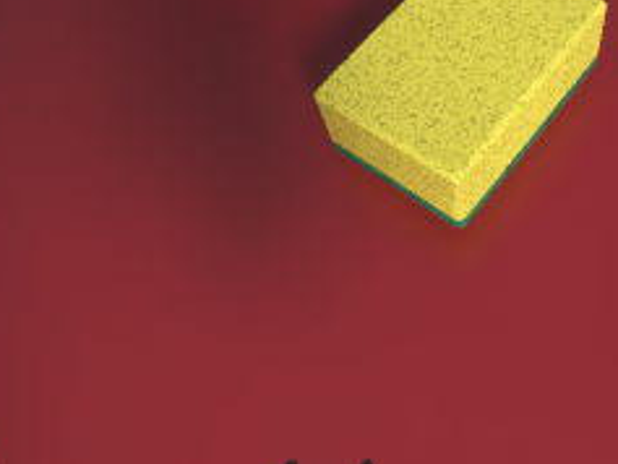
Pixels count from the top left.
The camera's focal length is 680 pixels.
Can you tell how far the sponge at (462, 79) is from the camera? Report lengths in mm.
222 mm.

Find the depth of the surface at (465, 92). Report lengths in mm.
220 mm.

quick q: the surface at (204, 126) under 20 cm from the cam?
No.

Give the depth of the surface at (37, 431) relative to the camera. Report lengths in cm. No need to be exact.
25 cm.

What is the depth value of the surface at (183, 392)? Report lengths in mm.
242 mm.

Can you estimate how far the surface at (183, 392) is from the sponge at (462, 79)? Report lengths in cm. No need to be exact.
15 cm.

